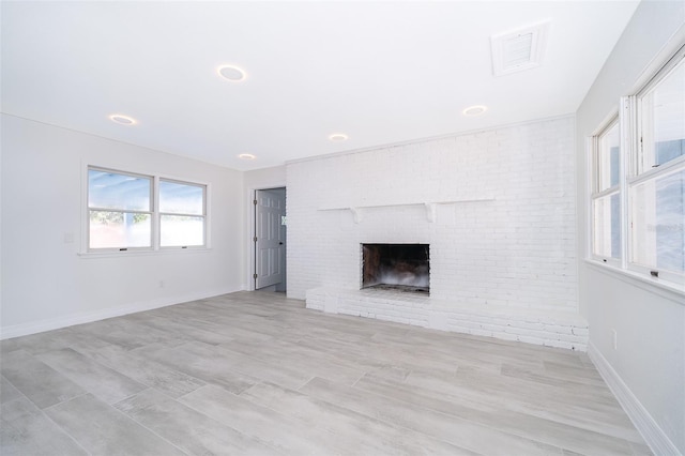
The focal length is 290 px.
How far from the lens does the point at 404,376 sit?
93.1 inches

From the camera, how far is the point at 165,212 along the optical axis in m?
4.90

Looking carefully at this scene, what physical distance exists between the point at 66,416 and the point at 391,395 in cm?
212

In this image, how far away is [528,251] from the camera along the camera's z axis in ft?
11.4

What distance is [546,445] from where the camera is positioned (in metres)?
1.58

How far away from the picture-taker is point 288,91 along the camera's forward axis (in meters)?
2.77

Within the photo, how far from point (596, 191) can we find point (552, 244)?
0.85m

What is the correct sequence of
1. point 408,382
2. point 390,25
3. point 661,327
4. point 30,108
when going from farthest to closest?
point 30,108 > point 408,382 > point 390,25 > point 661,327

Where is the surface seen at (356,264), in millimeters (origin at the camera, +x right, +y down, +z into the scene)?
(232, 594, 4688)

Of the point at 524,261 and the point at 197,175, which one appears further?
the point at 197,175

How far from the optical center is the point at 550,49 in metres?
2.14

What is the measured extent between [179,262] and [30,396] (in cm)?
304

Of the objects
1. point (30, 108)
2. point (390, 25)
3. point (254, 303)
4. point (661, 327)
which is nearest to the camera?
point (661, 327)

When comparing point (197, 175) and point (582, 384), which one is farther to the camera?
point (197, 175)

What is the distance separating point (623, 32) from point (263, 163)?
4931 millimetres

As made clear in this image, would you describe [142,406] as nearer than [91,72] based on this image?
Yes

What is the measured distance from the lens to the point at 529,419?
5.94 feet

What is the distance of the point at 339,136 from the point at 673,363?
3.63 m

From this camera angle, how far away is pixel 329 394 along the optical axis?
2105 millimetres

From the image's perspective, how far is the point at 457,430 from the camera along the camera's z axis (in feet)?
5.59

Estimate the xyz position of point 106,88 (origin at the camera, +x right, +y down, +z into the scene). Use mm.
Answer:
(-2184, -1292, 2697)

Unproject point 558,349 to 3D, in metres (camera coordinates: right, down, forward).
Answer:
(2.16, 1.22, 2.92)

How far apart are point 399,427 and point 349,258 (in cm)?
310
